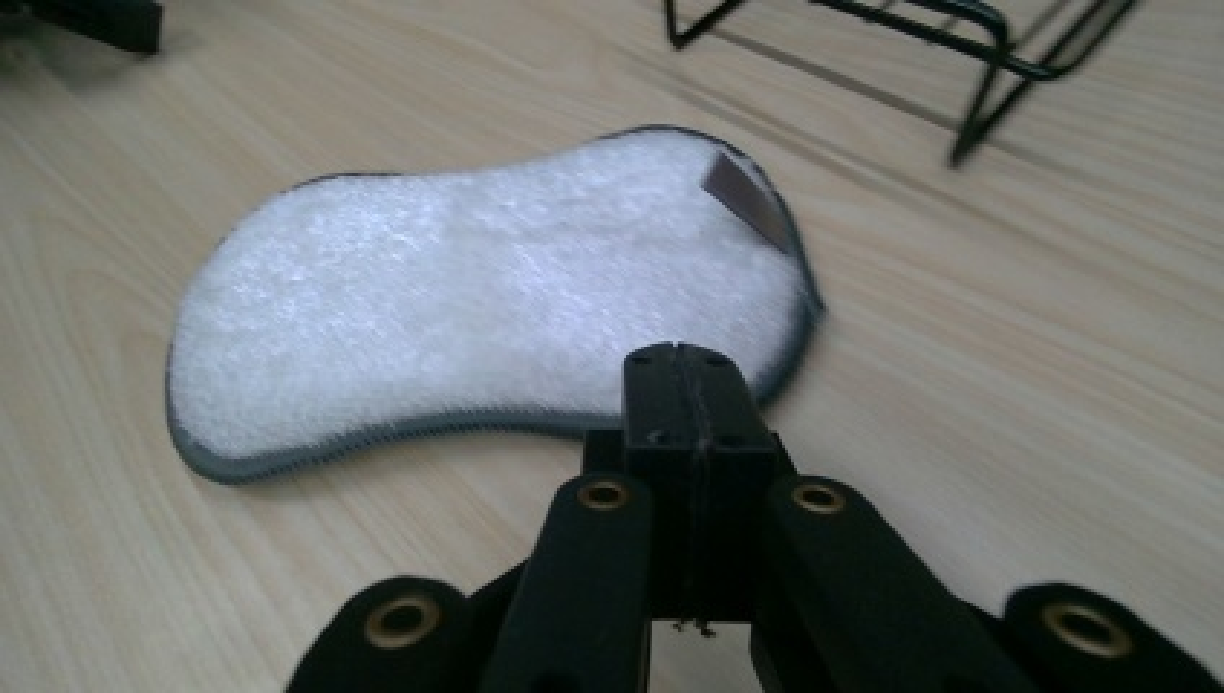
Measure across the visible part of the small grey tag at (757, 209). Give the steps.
Physical size ≈ 3.0 cm
Endpoints: (711, 168), (790, 240)
Size in the image = sqrt((790 - 711)^2 + (240 - 168)^2) = 107 px
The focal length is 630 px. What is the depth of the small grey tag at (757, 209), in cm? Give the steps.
Depth = focal length * physical size / size in the image = 630 * 3.0 / 107 = 17.7 cm
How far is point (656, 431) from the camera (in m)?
0.08
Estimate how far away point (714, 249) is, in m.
0.17
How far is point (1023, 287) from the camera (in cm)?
15.7
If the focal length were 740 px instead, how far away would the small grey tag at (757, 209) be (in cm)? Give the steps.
Depth = focal length * physical size / size in the image = 740 * 3.0 / 107 = 20.7 cm
